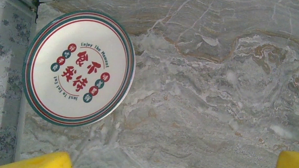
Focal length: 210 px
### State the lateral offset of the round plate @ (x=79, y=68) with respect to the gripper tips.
About 0.160 metres left, I think.

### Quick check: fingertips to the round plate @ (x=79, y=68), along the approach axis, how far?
0.260 metres along the approach axis.

